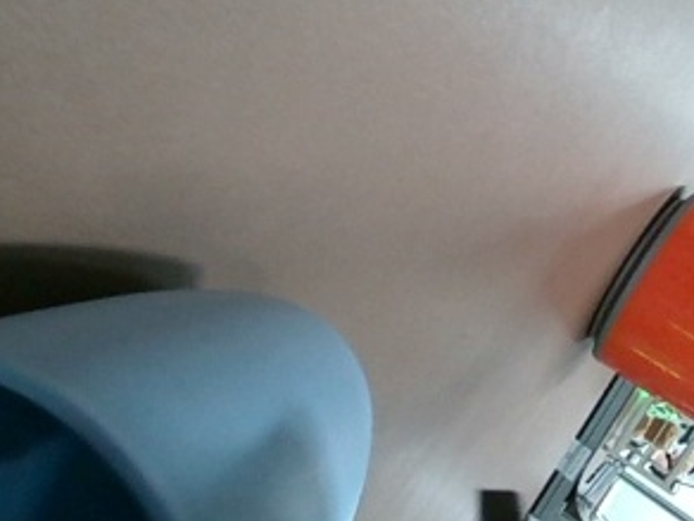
Question: Which has more distance from the camera: the point at (647, 127) or the point at (303, 441)?
a) the point at (647, 127)
b) the point at (303, 441)
Answer: a)

Question: How far from the camera would you say the point at (661, 51) is?
a) 66 centimetres
b) 47 centimetres
c) 92 centimetres
Answer: b)

Question: Measure how much further back the point at (476, 215) is relative to the point at (22, 160).
a) 35 centimetres
b) 21 centimetres
Answer: b)

